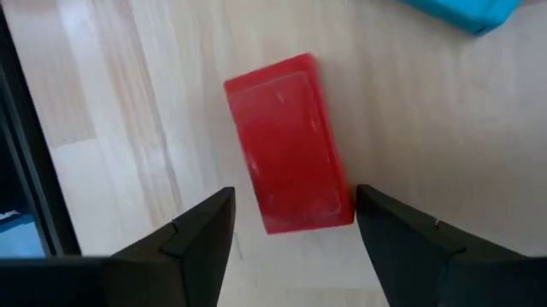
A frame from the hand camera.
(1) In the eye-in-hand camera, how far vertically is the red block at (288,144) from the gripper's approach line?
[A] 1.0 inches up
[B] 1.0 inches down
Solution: [A]
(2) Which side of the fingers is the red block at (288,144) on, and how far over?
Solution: 0.2 inches to the left
